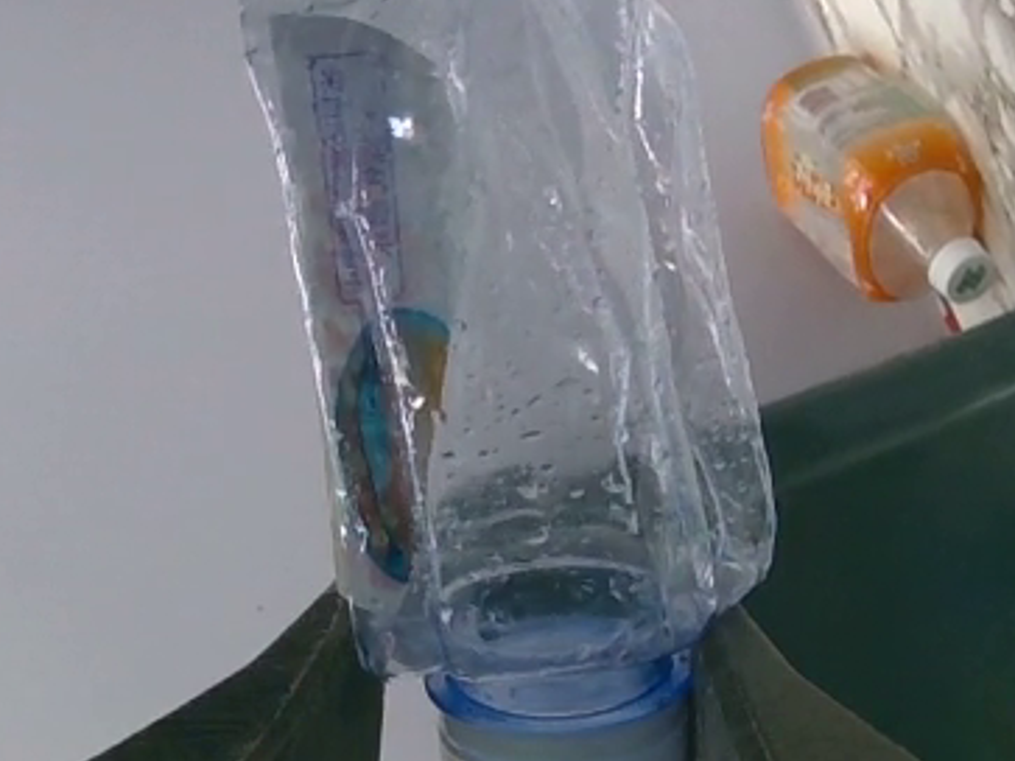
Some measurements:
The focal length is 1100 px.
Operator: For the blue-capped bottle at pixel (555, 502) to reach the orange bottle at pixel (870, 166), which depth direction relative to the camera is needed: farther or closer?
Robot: farther
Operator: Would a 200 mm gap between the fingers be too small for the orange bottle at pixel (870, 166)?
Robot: no
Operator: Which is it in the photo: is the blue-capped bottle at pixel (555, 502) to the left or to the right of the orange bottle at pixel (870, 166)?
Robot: left
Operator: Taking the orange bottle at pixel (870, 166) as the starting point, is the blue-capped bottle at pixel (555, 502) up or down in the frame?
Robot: down
